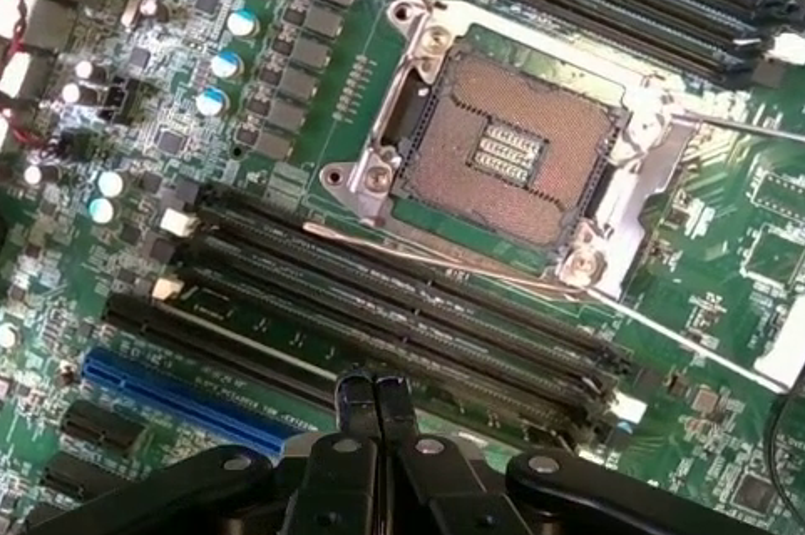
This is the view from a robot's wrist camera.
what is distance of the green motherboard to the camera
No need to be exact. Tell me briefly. The range from the camera to the green motherboard is 207mm.
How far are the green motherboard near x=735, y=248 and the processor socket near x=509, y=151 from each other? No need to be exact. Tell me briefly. Between the green motherboard near x=735, y=248 and the processor socket near x=509, y=151, the distance is 78mm.
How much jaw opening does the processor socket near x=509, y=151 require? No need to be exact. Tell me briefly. A gripper closing on the processor socket near x=509, y=151 needs an opening of about 59mm.
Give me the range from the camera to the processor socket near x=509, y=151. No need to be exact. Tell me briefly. The processor socket near x=509, y=151 lies at roughly 207mm from the camera.
